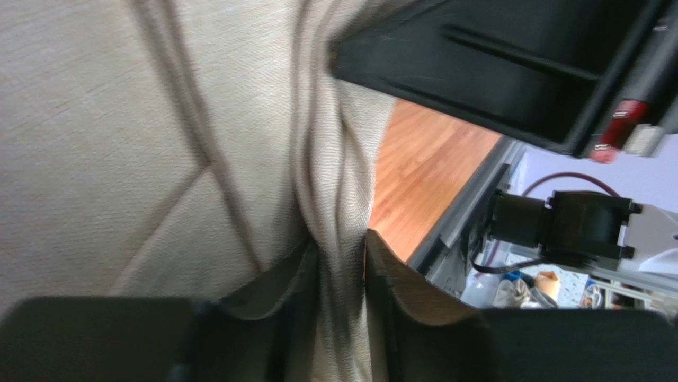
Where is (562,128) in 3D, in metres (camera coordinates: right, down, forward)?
(0.070, -0.021, 0.109)

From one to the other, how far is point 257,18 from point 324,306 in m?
0.102

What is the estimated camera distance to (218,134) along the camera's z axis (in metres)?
0.100

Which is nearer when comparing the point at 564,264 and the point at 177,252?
the point at 177,252

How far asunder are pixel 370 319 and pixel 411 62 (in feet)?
0.283

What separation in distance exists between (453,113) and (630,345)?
9.3 centimetres

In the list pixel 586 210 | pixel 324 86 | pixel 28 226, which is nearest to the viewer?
pixel 28 226

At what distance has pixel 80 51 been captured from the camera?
72mm

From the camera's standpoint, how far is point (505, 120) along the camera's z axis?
0.114 metres

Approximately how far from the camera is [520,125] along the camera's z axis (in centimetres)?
11.4

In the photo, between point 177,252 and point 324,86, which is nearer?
point 177,252

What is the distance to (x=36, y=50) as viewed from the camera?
67mm

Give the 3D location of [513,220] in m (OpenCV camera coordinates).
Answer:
(0.209, 0.033, 0.422)

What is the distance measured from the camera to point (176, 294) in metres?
0.103

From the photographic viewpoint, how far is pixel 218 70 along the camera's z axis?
0.096 metres

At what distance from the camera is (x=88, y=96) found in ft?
0.245

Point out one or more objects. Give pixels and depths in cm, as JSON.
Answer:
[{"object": "napkin", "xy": [119, 119], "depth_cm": 8.1}]
